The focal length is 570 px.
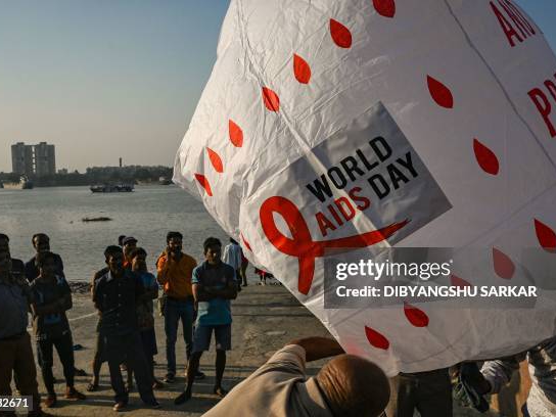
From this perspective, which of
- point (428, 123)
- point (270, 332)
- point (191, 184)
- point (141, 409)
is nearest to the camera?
point (428, 123)

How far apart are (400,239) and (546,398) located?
130cm

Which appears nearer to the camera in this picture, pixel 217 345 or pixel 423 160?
pixel 423 160

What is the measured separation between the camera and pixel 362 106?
265 cm

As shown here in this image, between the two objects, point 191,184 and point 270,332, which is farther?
point 270,332

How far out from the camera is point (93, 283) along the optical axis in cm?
624

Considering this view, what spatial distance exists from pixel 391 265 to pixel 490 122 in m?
0.79

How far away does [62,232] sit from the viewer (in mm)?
56833

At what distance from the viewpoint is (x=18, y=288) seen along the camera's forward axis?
5707 millimetres

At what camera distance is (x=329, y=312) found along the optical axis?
278 cm

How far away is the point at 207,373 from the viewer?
23.4ft

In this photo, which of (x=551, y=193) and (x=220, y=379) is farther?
(x=220, y=379)

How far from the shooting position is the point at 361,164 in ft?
8.75

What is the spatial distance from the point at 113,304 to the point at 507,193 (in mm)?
4606

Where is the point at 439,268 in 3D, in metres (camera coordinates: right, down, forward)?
(0.74, 0.27, 2.61)

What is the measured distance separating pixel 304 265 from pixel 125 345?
3906 millimetres

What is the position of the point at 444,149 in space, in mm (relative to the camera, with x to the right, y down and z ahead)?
(753, -267, 2580)

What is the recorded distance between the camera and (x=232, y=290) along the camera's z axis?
6375 mm

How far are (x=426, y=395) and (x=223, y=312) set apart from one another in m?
2.91

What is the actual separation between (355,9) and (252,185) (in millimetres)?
986

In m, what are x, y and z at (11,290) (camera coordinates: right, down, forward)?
(-2.65, 0.82, 5.59)

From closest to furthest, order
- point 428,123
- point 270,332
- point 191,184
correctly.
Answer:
point 428,123
point 191,184
point 270,332

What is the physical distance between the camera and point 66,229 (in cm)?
6057
